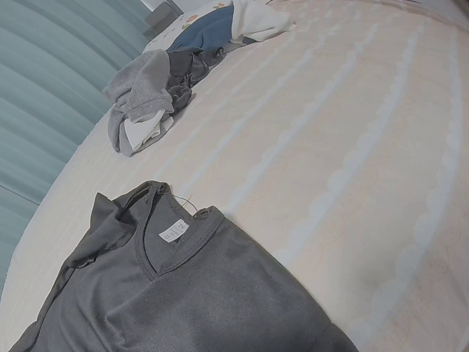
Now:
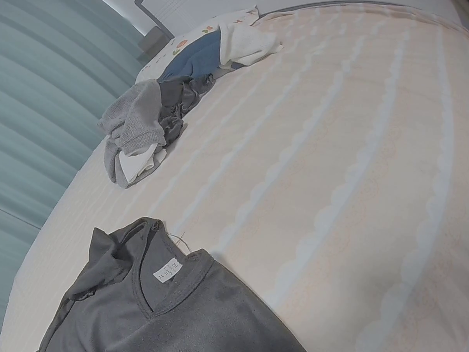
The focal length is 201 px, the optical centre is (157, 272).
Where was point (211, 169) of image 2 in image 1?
[221, 134]
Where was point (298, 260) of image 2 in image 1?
[311, 218]
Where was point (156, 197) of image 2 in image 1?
[162, 162]
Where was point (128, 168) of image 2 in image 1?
[133, 135]
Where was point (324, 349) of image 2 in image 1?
[339, 307]
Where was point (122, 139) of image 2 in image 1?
[128, 105]
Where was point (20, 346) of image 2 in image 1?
[17, 320]
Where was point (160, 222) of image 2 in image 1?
[167, 185]
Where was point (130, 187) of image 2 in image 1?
[135, 155]
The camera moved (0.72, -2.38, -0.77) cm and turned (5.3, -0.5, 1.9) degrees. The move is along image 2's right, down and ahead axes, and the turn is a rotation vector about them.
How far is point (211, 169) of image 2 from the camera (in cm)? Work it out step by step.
Same point in image 1: (221, 134)
Lens distortion: too large to triangulate
Depth by eye ≈ 25.5 cm
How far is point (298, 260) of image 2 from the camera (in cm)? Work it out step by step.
Same point in image 1: (311, 218)
Lens distortion: too large to triangulate
Depth by eye ≈ 14.1 cm
